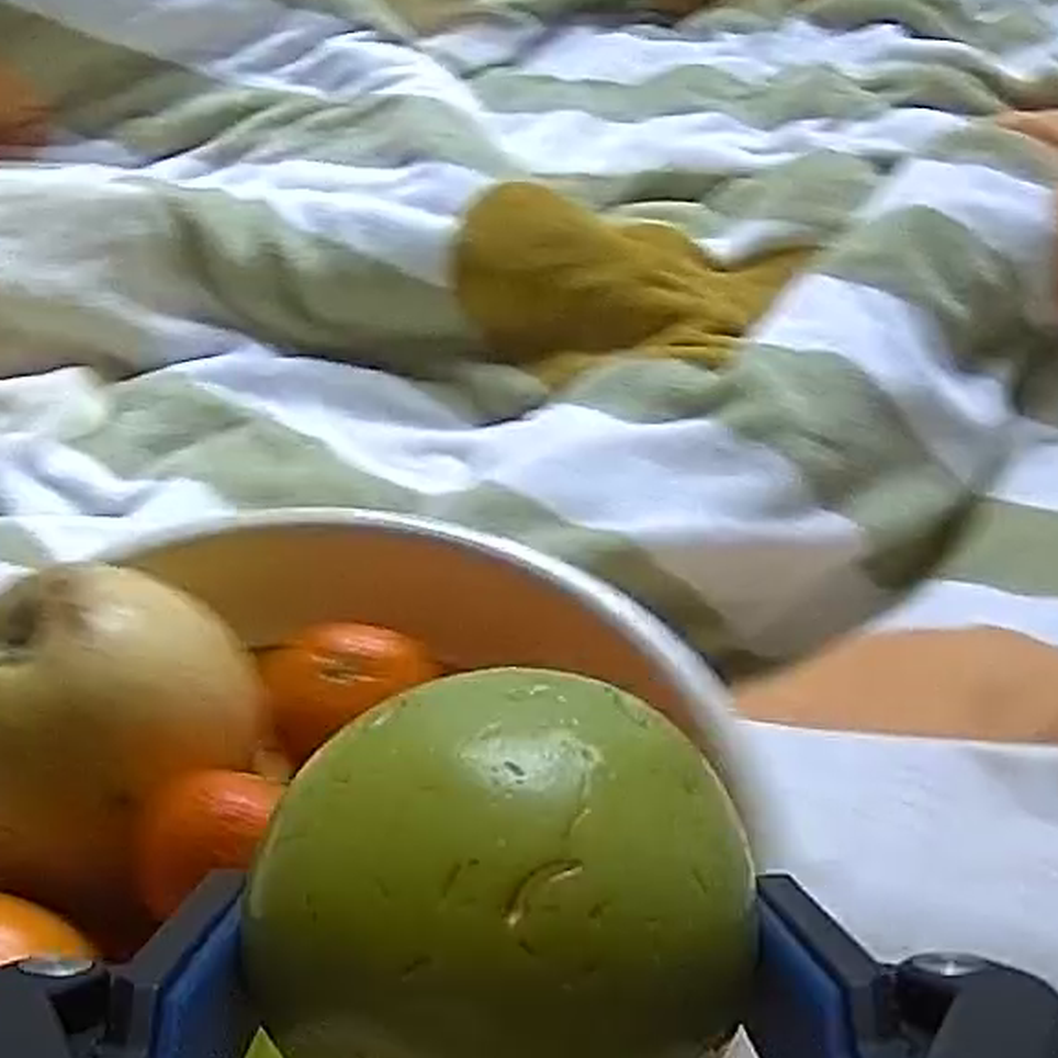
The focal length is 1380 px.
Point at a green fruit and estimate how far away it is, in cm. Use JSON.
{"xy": [496, 893], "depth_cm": 11.3}
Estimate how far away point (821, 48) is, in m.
0.852
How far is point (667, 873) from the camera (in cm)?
11.7
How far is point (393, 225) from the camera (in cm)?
67.5
